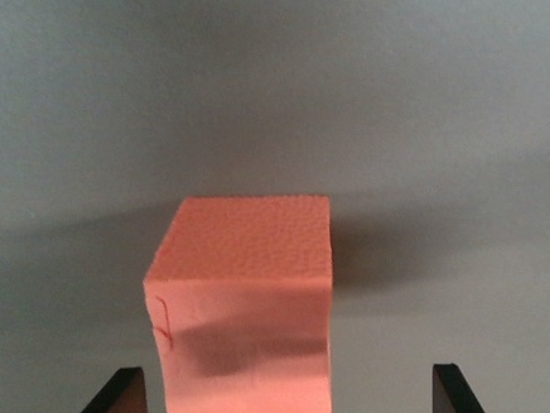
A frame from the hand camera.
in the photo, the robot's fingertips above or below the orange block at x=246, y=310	below
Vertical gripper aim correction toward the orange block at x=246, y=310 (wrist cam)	up
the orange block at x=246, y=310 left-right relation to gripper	left
